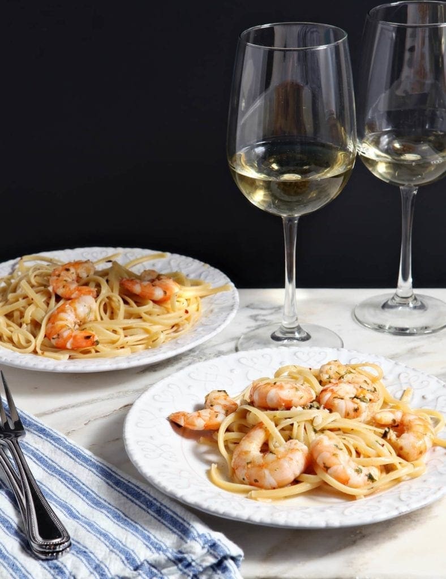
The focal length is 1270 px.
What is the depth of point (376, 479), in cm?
73.6
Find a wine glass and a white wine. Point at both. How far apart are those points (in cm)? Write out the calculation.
Wine glass: at (292, 142), depth ≈ 85.5 cm
White wine: at (292, 175), depth ≈ 85.8 cm
Gap in the image plane ≈ 2.2 cm
Depth gap = 85.8 − 85.5 = 0.3 cm
Straight-line distance = √(gap in the image plane² + depth gap²) = √(2.2² + 0.3²) = 2.2 cm
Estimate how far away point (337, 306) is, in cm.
102.3
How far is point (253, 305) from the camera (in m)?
1.037
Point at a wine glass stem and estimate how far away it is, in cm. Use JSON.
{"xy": [291, 284], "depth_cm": 93.9}
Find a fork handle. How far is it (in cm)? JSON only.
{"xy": [38, 509], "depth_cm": 72.5}
